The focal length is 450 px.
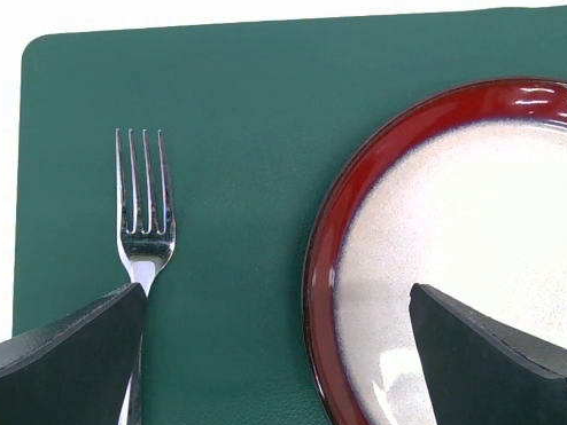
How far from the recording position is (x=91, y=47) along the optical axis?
0.752 ft

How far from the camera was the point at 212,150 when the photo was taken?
8.46 inches

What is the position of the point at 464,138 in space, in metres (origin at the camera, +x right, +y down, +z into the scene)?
(0.085, -0.035, 0.213)

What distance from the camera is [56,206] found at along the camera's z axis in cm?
20.8

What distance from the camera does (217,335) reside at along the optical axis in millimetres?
193

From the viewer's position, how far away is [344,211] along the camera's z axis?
191 mm

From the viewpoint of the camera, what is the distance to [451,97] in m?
0.205

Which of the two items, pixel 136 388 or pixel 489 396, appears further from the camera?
pixel 136 388

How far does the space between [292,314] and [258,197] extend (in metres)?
0.055

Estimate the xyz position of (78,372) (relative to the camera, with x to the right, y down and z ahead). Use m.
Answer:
(-0.047, 0.037, 0.100)

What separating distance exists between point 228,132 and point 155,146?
35mm

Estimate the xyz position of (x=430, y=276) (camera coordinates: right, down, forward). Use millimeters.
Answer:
(65, 28, 196)

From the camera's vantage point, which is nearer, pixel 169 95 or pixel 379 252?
pixel 379 252

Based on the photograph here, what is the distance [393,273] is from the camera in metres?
0.196

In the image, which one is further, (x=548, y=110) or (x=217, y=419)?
(x=548, y=110)

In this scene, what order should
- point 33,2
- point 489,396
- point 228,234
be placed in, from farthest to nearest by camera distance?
point 33,2 > point 228,234 > point 489,396

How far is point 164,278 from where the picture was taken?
0.199 metres

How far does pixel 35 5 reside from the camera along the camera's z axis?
0.776 feet

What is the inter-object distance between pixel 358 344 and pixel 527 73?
0.155m

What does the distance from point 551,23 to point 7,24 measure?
0.910ft

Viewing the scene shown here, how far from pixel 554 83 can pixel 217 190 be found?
0.536 feet

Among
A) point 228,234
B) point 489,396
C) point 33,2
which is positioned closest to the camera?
point 489,396

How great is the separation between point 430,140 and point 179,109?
0.393 ft
